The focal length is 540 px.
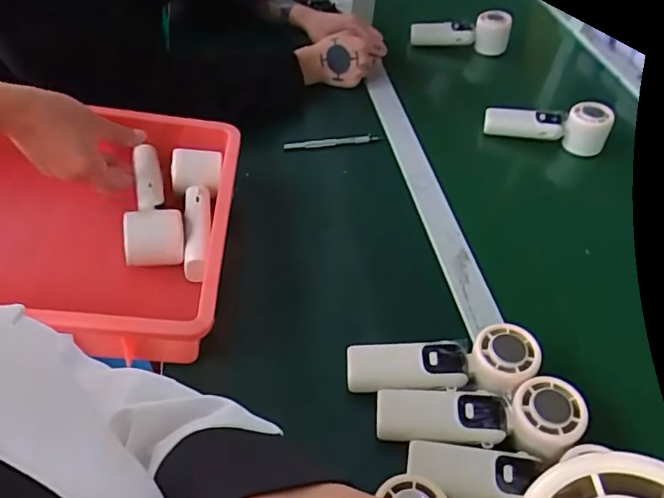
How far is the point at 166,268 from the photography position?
55.7 cm

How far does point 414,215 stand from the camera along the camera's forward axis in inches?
27.01

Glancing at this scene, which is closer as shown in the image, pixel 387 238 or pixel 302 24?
pixel 387 238

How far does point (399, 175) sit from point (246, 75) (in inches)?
10.10

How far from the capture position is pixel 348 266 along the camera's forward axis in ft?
2.272

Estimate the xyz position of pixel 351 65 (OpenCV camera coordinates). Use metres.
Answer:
(0.028, -0.268, 0.795)

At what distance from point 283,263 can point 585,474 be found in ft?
1.855

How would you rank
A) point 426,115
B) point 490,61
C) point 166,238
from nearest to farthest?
point 166,238 → point 490,61 → point 426,115

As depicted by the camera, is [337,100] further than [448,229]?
Yes

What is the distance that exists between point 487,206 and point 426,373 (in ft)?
1.493

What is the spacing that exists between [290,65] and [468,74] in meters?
0.363

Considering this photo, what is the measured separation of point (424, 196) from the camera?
0.675m

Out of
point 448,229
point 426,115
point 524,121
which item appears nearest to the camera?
point 448,229

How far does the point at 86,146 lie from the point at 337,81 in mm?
392

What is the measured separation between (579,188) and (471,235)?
179 mm

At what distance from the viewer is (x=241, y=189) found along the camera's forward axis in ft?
2.230

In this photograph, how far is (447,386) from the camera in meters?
0.474

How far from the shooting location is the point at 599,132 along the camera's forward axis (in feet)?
2.440

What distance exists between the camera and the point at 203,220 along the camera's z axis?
0.561m

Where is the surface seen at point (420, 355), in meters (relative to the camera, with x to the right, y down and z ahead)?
(0.080, 0.096, 0.491)

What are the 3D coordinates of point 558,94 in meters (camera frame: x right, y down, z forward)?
(0.441, -0.300, 1.059)

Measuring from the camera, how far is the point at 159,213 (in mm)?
560

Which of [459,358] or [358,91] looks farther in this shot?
[358,91]
